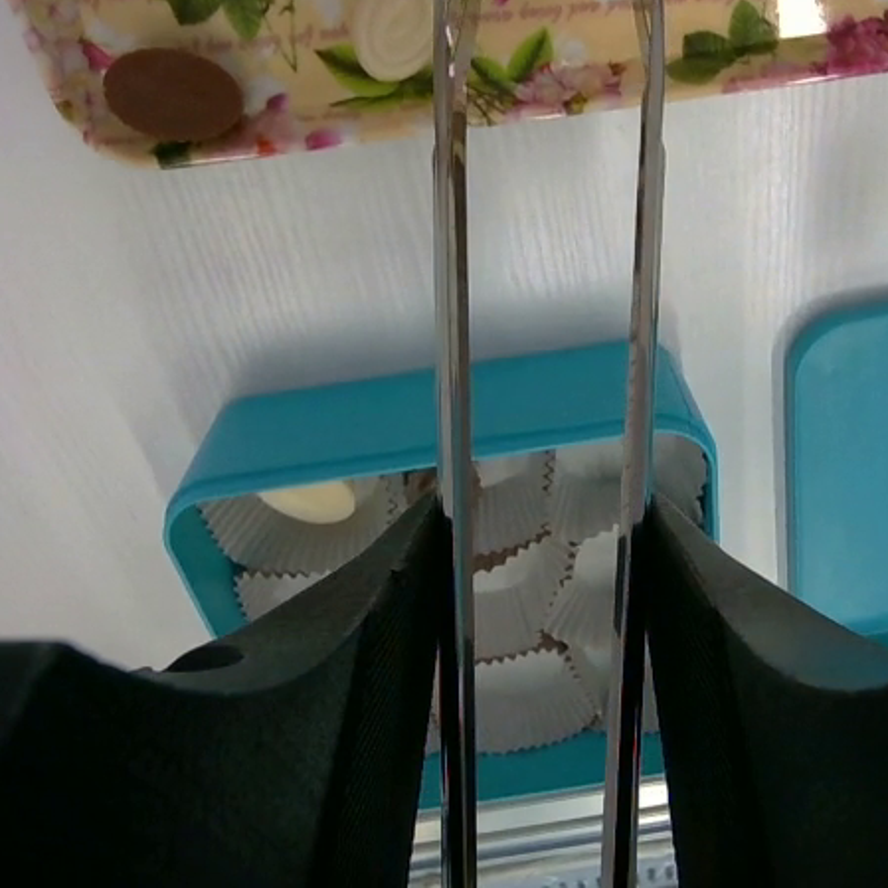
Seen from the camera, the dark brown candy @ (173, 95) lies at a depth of 21.6 cm.
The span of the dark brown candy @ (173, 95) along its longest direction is 3.7 cm.
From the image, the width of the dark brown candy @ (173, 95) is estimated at 2.4 cm.
